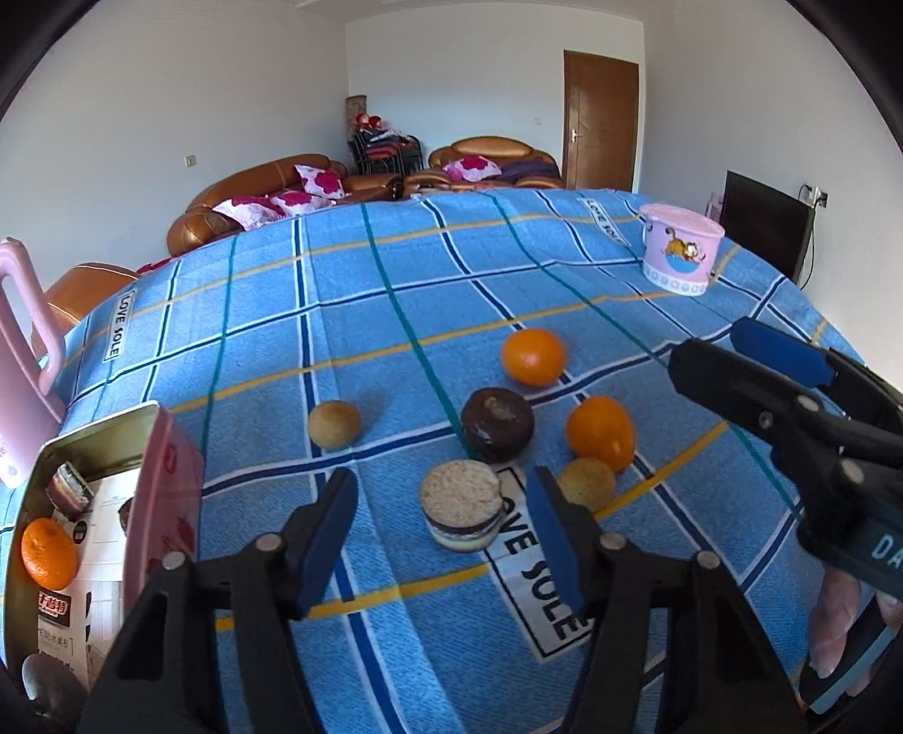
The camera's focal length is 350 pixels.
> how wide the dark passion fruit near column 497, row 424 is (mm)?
~36 millimeters
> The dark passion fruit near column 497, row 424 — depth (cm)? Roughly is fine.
~16 centimeters
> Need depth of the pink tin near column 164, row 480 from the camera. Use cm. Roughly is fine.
~12 centimeters
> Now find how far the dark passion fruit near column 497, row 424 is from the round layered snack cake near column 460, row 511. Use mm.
~53 millimeters
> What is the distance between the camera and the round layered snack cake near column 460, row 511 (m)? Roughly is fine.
~0.12 meters
